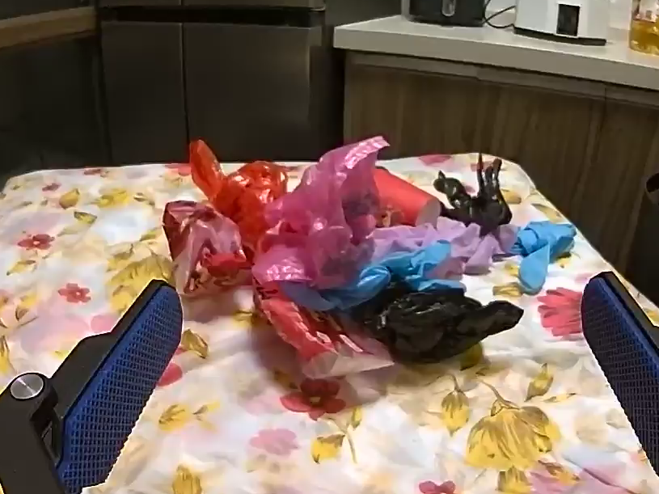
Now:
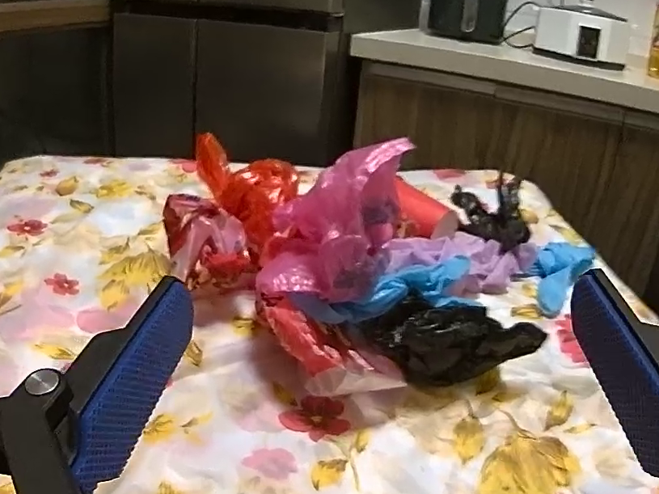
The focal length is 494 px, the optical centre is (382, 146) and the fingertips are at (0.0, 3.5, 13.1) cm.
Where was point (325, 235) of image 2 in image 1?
[311, 228]
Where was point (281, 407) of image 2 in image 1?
[282, 391]
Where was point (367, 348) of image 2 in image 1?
[357, 331]
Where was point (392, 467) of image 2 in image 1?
[386, 440]
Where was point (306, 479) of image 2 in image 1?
[307, 454]
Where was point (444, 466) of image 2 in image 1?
[434, 437]
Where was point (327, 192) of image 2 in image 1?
[311, 189]
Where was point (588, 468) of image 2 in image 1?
[568, 435]
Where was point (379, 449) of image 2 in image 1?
[373, 424]
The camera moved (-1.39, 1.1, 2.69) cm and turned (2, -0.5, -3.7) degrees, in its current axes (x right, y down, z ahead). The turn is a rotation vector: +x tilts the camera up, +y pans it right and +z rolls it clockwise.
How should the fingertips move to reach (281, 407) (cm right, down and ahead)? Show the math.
Match in image 1: (282, 391)
Lens distortion: too large to triangulate
Depth ≈ 27.8 cm
Right of the camera ≈ -6.4 cm
Down from the camera ≈ 16.6 cm
Offset = (right, down, depth) − fingertips = (-6.4, 16.6, 27.8) − (0.0, 3.5, 13.1) = (-6.4, 13.1, 14.7) cm
Between the fingers? no
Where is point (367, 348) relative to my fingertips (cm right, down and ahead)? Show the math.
Match in image 1: (357, 331)
Lens distortion: small
With the camera's turn undone = (357, 331) rotated by (-2, 0.5, 3.7) degrees = (348, 349)
Parallax in x = 348 − 367 = -19 px
Pixels from centre = 348 − 382 = -34 px
Depth = (focal length × move right − pixels from centre × move ahead) / parallax = (494 × (-1.39) − (-34) × 2.69) / (-19) = (-686.66 − (-91.46)) / (-19) = -595.2 / (-19) = 31.3 cm
Right of the camera ≈ -1.0 cm
Down from the camera ≈ 13.6 cm
Offset = (right, down, depth) − fingertips = (-1.0, 13.6, 31.3) − (0.0, 3.5, 13.1) = (-1.0, 10.1, 18.2) cm
Between the fingers? no
